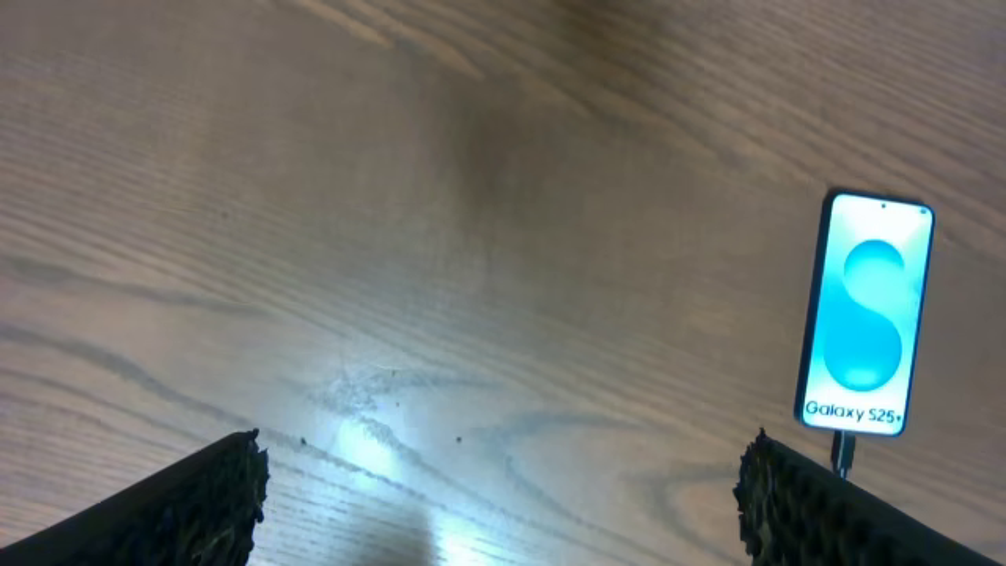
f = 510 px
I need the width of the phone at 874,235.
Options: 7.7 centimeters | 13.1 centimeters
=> 7.7 centimeters
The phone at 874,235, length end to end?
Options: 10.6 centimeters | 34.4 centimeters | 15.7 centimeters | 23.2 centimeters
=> 15.7 centimeters
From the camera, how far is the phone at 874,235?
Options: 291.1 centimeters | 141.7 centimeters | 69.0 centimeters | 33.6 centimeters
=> 33.6 centimeters
